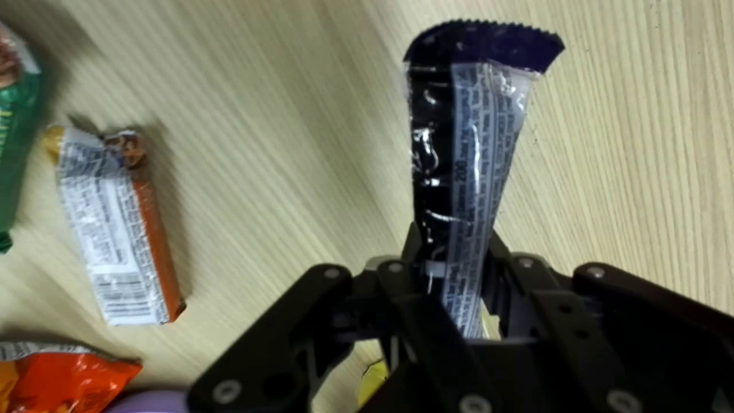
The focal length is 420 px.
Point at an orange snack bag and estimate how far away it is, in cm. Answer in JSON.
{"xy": [105, 187], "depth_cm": 21.0}
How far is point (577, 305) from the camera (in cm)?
9.8
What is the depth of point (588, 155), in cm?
26.7
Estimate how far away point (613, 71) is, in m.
0.243
